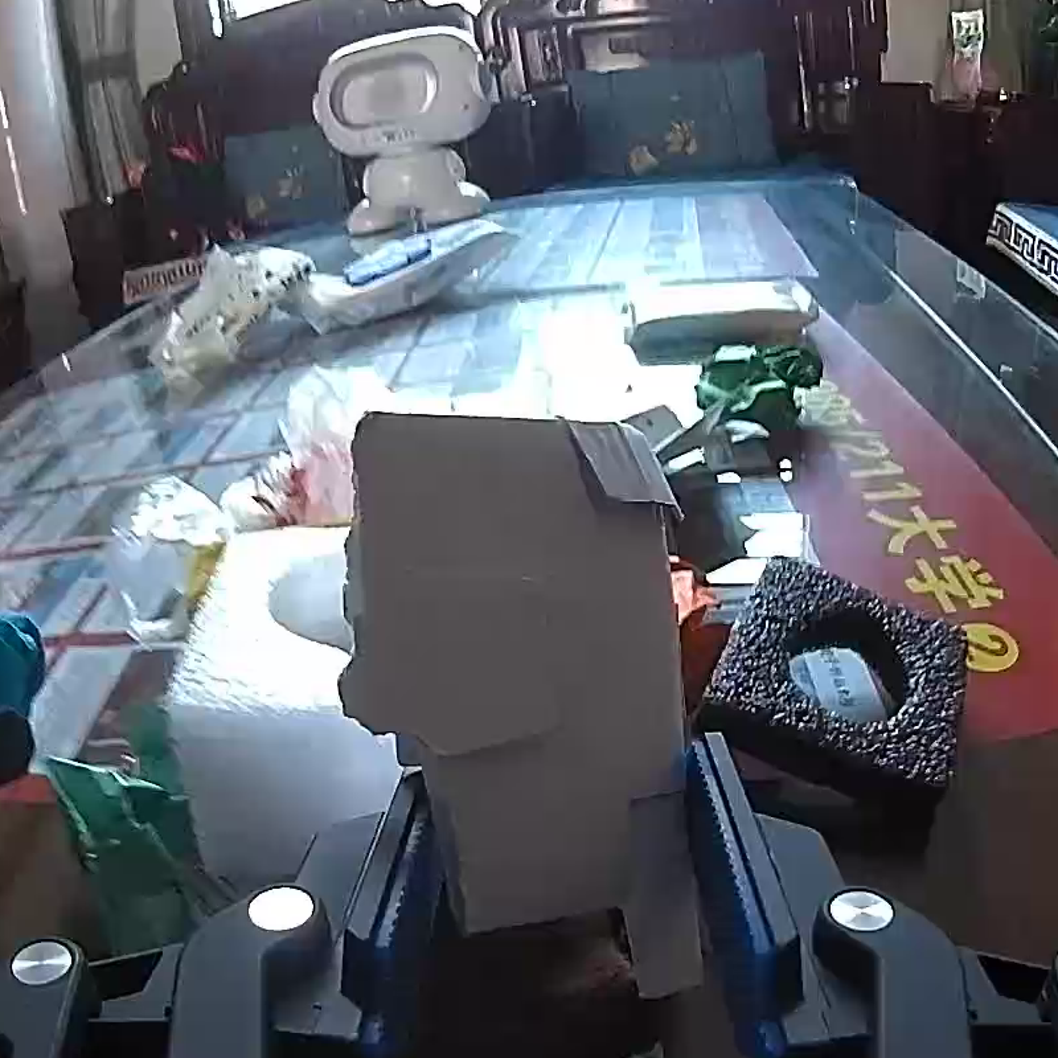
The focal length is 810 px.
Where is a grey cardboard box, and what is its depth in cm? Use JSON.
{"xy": [509, 602], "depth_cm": 10.7}
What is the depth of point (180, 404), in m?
0.542
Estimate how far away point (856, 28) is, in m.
1.701
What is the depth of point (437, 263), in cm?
64.9
